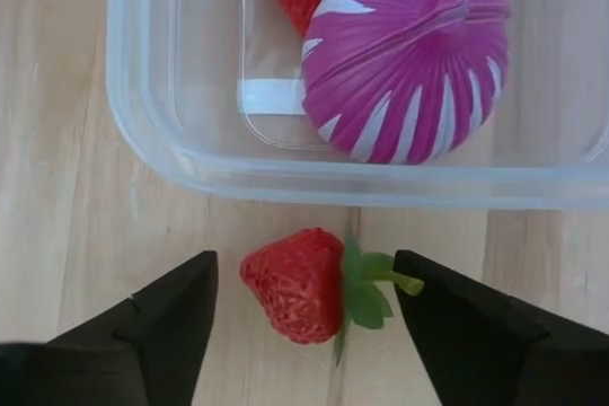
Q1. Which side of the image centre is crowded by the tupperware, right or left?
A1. Left.

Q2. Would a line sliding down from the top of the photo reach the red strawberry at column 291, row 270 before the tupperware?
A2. No.

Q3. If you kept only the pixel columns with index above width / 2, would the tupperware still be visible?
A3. No.

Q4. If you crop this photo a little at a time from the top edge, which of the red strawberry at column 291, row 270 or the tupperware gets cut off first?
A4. The tupperware.

